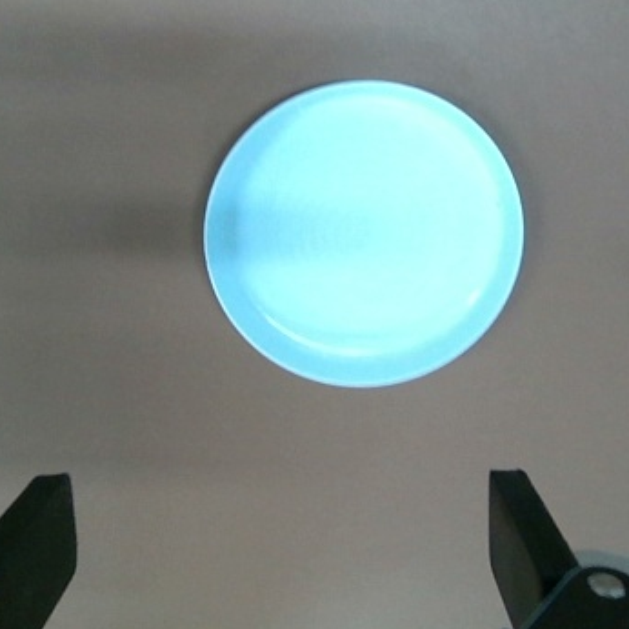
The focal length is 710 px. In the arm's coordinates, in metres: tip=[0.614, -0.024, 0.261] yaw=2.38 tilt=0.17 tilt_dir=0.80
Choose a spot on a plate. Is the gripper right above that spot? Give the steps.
Plate: pixel (366, 235)
Spot straight below the gripper: (305, 208)
Error right in the image ~ 0.035 m
Error up in the image ~ -0.016 m
Image right, in the arm's axes = (cos(yaw), sin(yaw)) = (cos(2.38), sin(2.38)) = (-0.724, 0.690)
Image up, in the arm's axes = (-sin(yaw), cos(yaw)) = (-0.690, -0.724)
Move = error right * image right + error up * image up = 0.035 * (-0.724, 0.690) + (-0.016) * (-0.690, -0.724) = (-0.014, 0.036) m
New position = tip + move = (0.614, -0.024) + (-0.014, 0.036) = (0.600, 0.012) m
Distance to move = sqrt((-0.014)**2 + 0.036**2) = 0.039 m
Lined up (within 0.02 m)? 0.039 >= 0.02, so no
